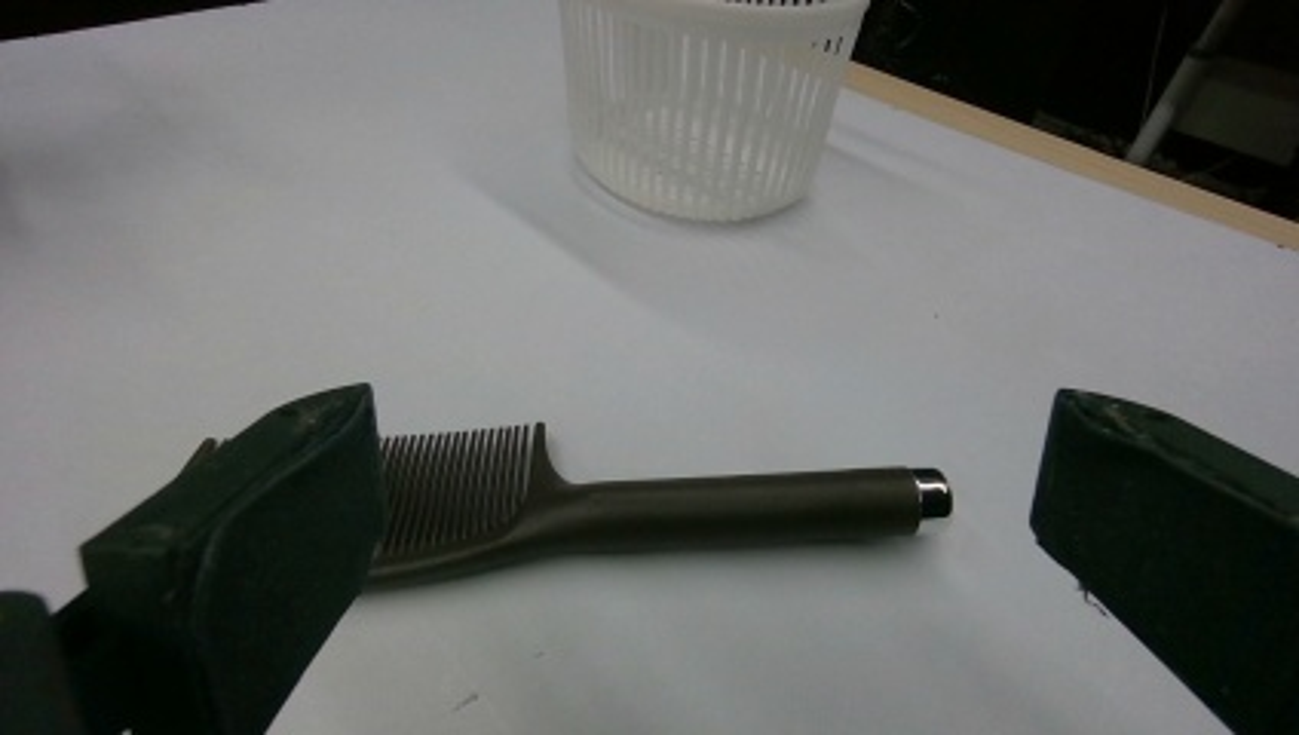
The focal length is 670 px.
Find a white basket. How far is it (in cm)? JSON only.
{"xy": [706, 78], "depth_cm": 25.0}
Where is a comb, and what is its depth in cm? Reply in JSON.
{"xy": [488, 512], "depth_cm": 18.2}
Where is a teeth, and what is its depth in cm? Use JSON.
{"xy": [451, 473], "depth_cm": 19.3}
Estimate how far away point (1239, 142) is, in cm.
123.7
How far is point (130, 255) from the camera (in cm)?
27.2
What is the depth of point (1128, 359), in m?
0.249
